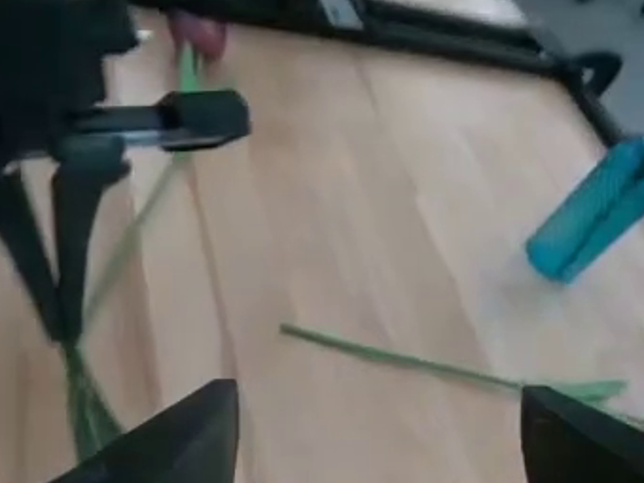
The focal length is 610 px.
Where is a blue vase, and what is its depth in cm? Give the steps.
Location: (612, 199)
Opposite edges: (542, 275), (636, 174)
Apparent span = √((636 - 542)² + (275 - 174)²) = 138 px
Physical span ≈ 11.0 cm
Distance from the camera = focal length · physical span / apparent span = 610 · 11.0 / 138 = 48.6 cm
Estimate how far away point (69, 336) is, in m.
0.27
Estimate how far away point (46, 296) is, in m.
0.26
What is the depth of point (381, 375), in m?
0.41
